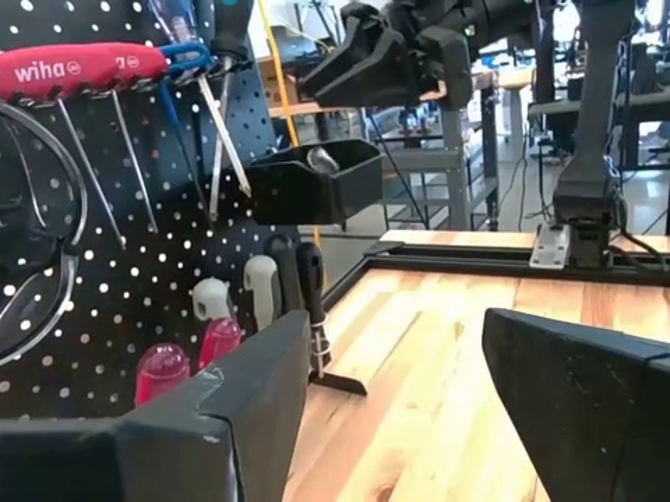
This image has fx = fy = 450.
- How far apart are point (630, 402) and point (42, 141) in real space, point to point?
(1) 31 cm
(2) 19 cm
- 1
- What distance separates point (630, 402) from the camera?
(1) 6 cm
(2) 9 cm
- 1
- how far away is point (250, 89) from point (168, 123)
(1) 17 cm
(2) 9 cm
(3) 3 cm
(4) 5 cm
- 2
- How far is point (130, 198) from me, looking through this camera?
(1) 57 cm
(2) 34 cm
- 2
